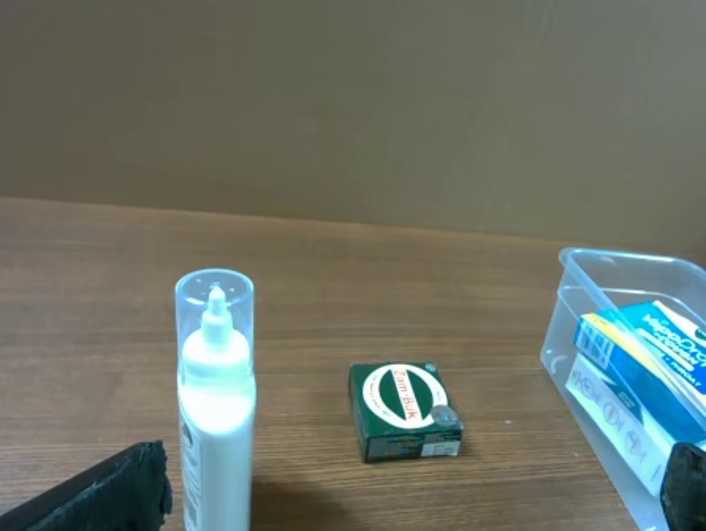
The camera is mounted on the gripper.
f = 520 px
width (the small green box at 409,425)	6 cm
